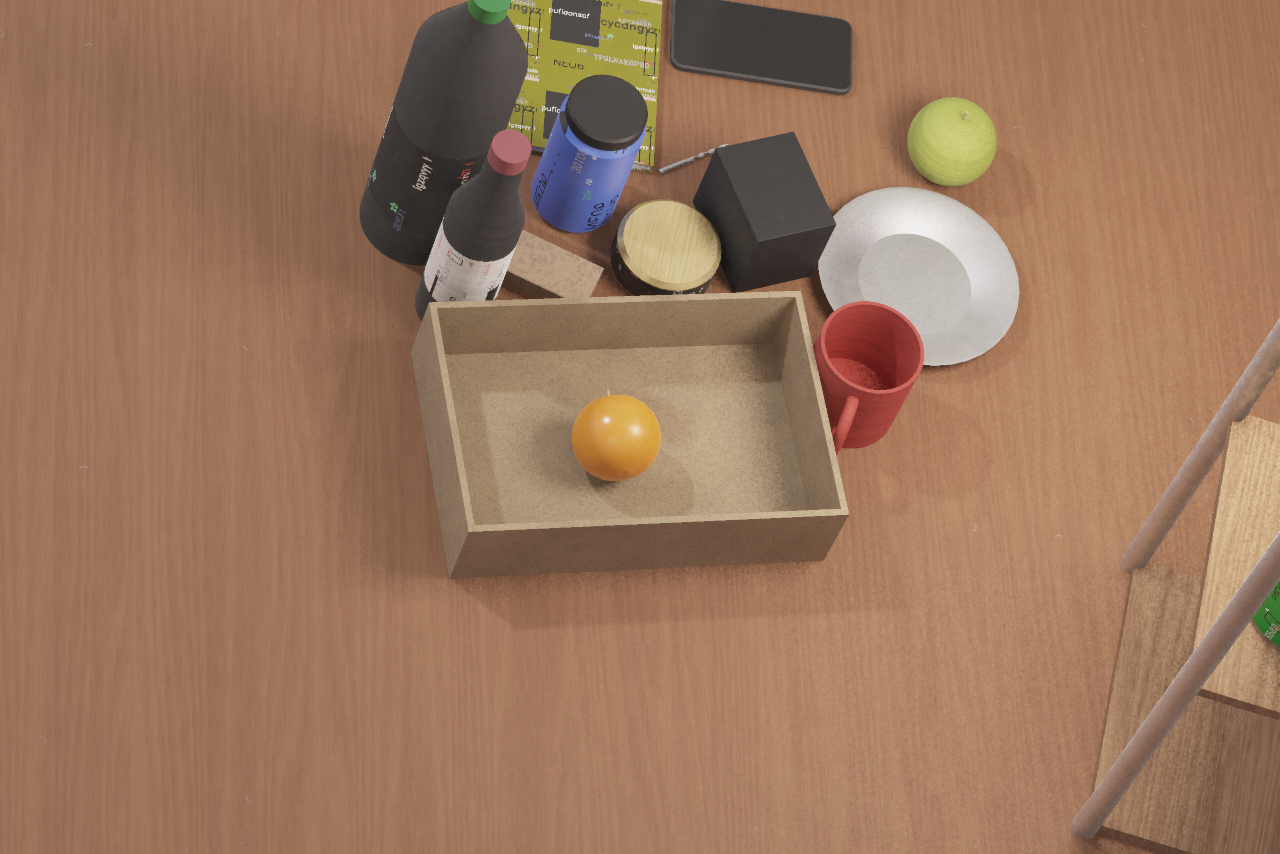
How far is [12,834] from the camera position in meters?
3.431

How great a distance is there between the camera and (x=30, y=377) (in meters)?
3.622

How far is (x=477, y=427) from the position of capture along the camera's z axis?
3687mm

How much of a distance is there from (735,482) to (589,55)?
1.311 ft

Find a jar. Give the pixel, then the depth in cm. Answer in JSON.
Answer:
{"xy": [589, 153], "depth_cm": 370.0}

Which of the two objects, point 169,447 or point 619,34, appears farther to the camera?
point 619,34

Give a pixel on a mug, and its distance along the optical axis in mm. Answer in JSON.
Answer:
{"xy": [866, 370], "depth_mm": 3794}

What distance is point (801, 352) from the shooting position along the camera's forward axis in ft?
12.199

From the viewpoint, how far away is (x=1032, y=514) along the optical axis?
148.30 inches

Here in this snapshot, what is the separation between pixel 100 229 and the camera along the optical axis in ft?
12.145

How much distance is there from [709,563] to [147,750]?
0.472 m

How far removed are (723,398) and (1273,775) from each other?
520mm

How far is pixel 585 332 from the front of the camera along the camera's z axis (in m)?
3.720

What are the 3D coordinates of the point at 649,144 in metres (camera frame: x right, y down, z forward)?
(0.008, -0.228, 3.848)

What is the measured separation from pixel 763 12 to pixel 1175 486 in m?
0.577

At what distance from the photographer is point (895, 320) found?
3.732 metres

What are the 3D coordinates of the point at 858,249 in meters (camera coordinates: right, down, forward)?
(0.177, -0.144, 3.847)
